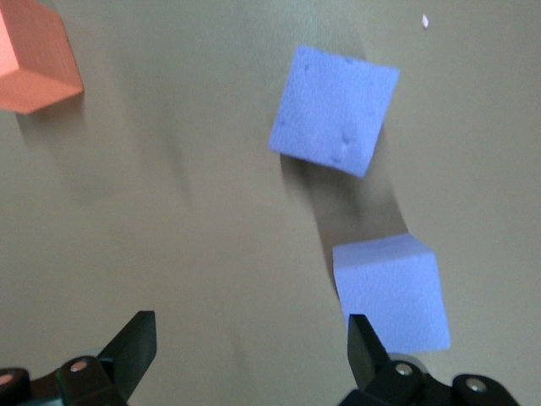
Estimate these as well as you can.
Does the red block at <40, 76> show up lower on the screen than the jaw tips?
no
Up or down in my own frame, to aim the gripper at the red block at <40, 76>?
up
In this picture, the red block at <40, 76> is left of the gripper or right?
left
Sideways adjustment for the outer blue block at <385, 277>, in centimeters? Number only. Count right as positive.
+7.6
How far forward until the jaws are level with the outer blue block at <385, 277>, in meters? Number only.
0.030
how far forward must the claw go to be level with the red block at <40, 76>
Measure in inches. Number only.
3.1
